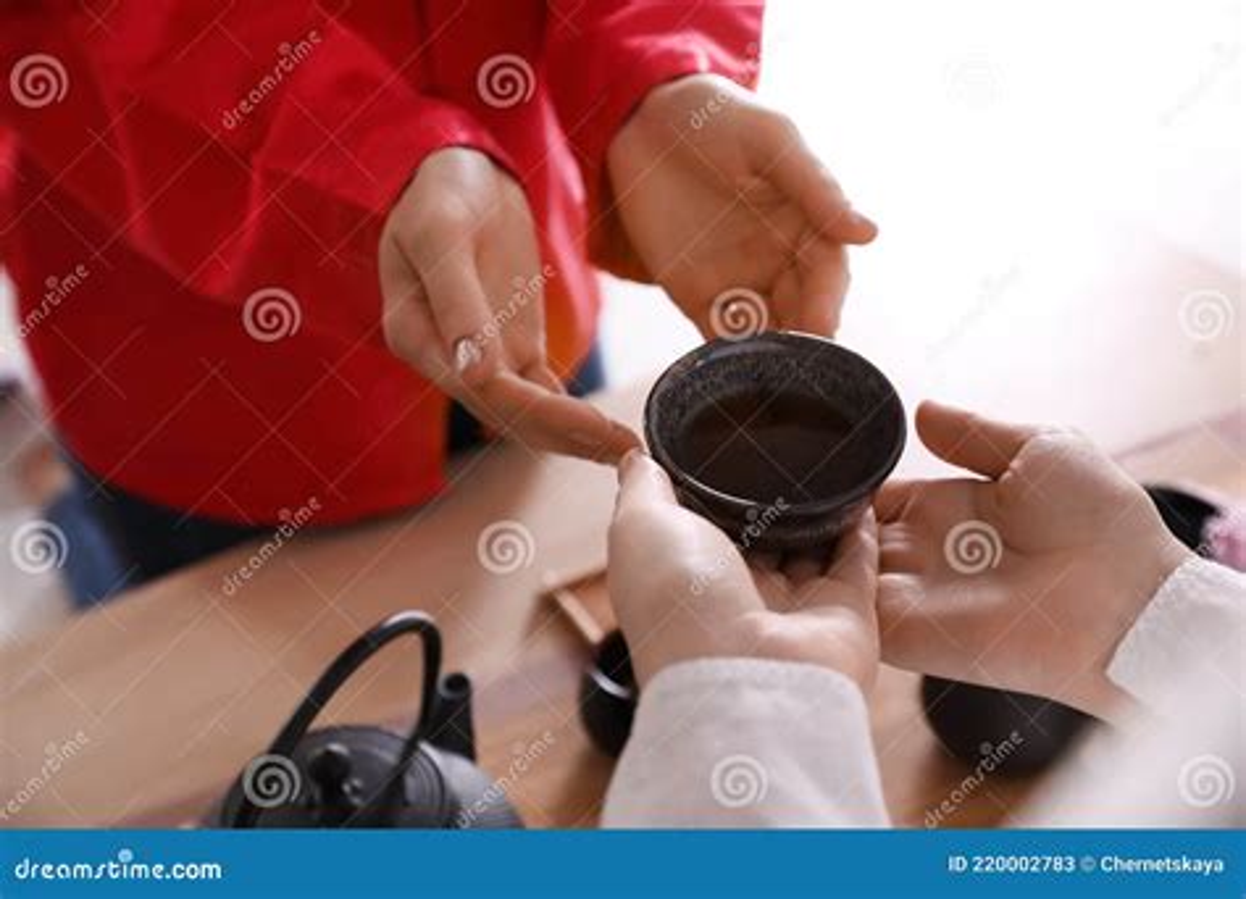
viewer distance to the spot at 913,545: 75 centimeters
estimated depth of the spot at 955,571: 74 centimeters
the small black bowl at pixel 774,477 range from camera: 68 centimeters
